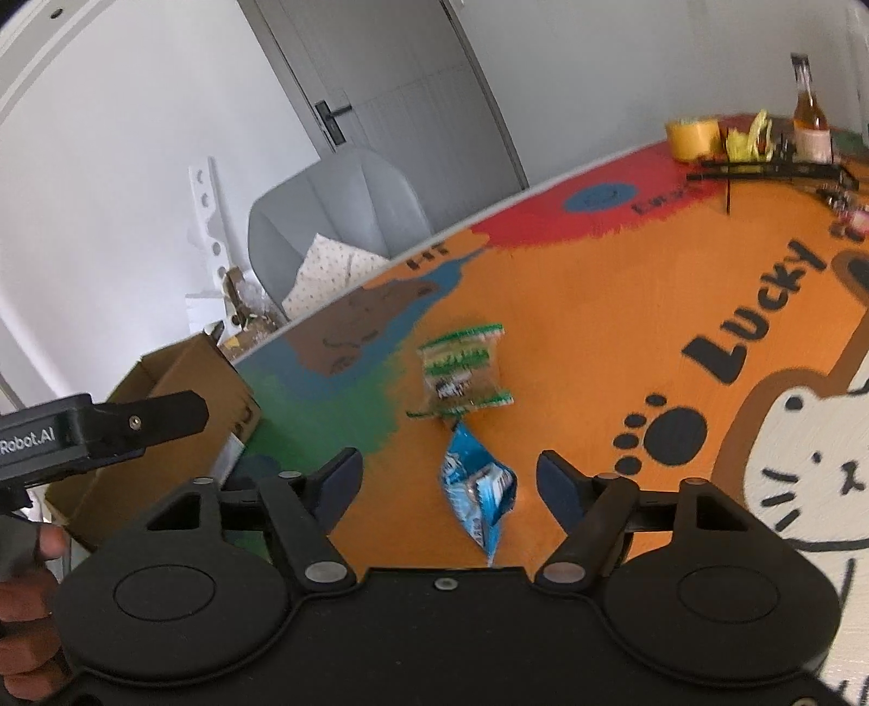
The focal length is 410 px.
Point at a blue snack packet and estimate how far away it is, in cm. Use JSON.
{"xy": [478, 489], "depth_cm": 16.4}
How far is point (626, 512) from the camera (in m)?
0.074
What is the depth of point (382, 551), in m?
0.194
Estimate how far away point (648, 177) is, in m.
0.417
